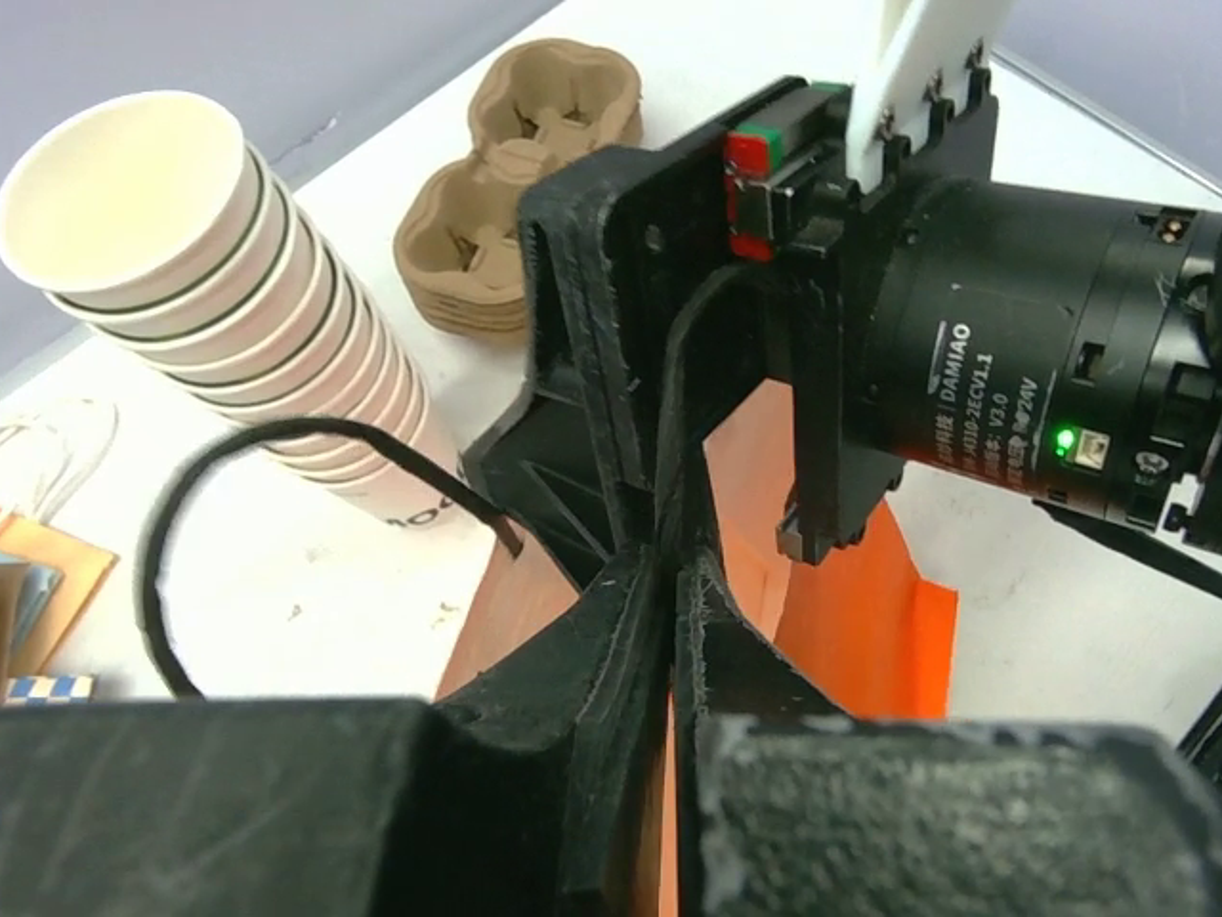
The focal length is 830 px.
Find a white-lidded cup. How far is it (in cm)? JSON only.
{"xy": [128, 191], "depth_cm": 29.6}
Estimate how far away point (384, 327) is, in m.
0.393
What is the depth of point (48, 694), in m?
0.465
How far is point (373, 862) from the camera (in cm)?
3.3
